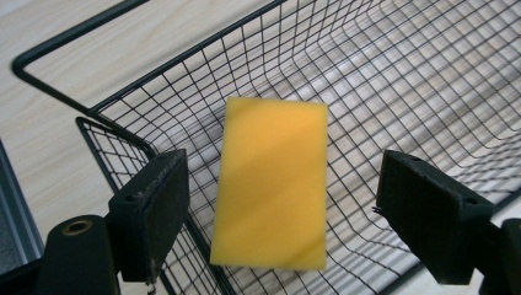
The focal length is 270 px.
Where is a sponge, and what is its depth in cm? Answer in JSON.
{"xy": [270, 183], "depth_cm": 16.8}
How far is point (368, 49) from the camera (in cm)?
22.2
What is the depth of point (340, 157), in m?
0.204
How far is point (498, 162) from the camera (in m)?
0.201
